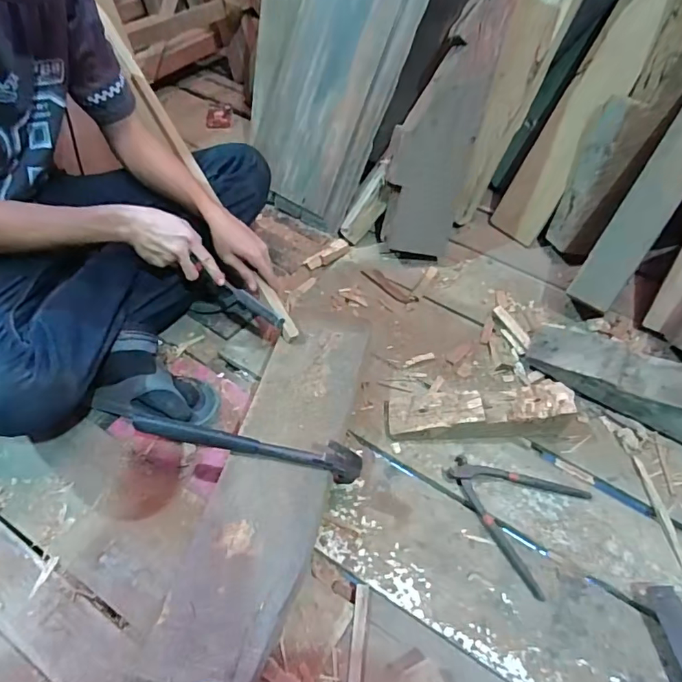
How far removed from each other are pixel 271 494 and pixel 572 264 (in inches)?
31.58

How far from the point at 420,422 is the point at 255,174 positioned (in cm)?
53.6

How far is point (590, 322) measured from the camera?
994 millimetres

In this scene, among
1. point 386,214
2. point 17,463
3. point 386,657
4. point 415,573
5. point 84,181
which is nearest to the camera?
point 386,657

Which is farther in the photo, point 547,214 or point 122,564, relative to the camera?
point 547,214

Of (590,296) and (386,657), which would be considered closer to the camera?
(386,657)

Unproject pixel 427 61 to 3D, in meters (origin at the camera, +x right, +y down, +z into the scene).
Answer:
(0.184, -0.588, 1.053)

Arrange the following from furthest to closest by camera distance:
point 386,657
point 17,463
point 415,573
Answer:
point 17,463 > point 415,573 > point 386,657

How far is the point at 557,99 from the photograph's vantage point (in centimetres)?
105.4

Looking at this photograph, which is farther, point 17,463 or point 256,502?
point 17,463

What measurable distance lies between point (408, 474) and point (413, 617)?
0.661 ft

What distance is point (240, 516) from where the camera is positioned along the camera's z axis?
0.65 meters

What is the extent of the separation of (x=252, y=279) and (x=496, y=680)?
0.68m

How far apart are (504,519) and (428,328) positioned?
1.254 feet

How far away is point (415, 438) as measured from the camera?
80.9cm

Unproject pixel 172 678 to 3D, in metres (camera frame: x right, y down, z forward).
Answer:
(-0.183, 0.369, 0.533)

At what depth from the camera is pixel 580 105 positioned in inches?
40.12

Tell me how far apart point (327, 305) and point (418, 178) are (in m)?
0.31

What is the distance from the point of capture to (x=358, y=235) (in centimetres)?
110.4

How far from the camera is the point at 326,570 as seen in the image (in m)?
0.70

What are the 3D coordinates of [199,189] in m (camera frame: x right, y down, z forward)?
(-0.236, -0.252, 0.843)

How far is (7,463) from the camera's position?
31.17 inches

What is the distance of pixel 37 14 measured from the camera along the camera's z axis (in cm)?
72.2
